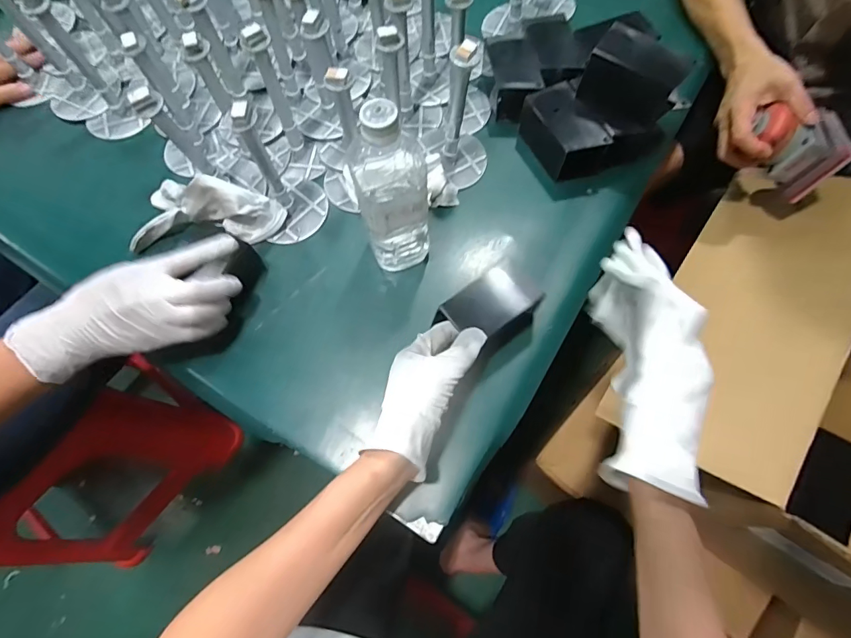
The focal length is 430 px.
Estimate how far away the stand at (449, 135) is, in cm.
48.8
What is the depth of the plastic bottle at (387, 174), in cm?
41.8
